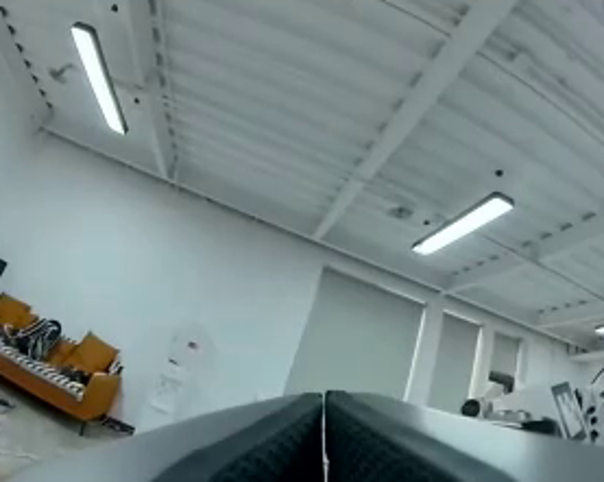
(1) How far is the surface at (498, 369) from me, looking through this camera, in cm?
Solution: It's 435.4 cm away.
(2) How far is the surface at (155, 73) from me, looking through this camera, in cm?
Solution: It's 251.1 cm away.
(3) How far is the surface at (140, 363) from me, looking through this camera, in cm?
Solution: It's 326.2 cm away.
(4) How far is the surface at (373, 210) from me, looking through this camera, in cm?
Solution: It's 342.9 cm away.
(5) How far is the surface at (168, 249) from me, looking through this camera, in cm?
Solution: It's 375.7 cm away.
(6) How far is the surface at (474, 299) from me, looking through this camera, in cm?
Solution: It's 429.1 cm away.
